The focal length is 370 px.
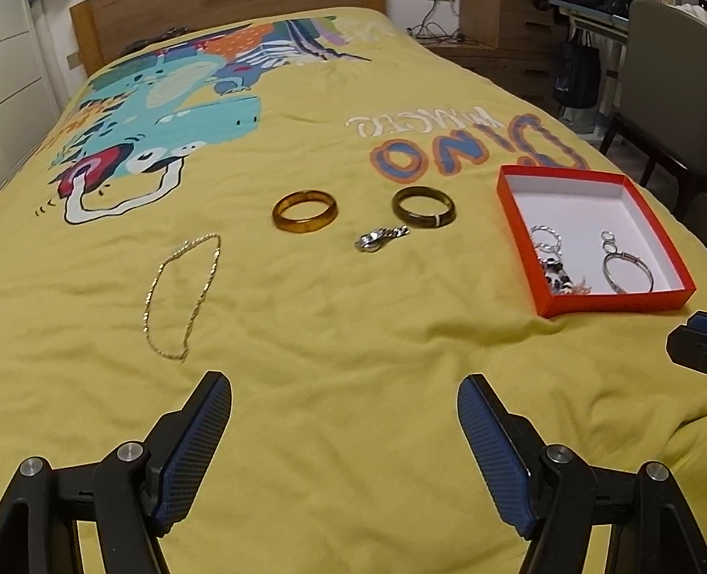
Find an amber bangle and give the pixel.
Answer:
[304, 212]

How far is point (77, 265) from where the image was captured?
15.64 inches

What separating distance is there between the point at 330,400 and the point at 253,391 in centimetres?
6.4

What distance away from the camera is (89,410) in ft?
0.879

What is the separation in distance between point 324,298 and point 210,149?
399 millimetres

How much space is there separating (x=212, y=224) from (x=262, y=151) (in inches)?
7.25

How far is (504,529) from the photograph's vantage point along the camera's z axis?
7.79 inches

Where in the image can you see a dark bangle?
[423, 206]

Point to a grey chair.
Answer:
(679,75)

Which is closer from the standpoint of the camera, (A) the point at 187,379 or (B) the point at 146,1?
(A) the point at 187,379

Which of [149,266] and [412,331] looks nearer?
[412,331]

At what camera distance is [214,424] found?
93 mm

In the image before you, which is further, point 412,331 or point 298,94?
point 298,94

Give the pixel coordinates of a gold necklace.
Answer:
[183, 286]

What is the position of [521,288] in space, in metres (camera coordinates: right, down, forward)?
(0.164, 0.002, 0.337)

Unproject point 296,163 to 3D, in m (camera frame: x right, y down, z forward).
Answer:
(-0.081, -0.177, 0.503)

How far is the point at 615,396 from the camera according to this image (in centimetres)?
24.5

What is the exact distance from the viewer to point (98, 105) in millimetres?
962

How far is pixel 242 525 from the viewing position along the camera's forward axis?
210 millimetres

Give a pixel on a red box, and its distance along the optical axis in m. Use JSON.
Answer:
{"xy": [510, 211], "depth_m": 0.392}

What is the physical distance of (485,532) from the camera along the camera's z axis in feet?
0.648

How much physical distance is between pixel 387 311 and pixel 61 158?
0.930 meters

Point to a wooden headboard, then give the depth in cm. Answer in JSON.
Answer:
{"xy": [228, 0], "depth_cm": 128.9}
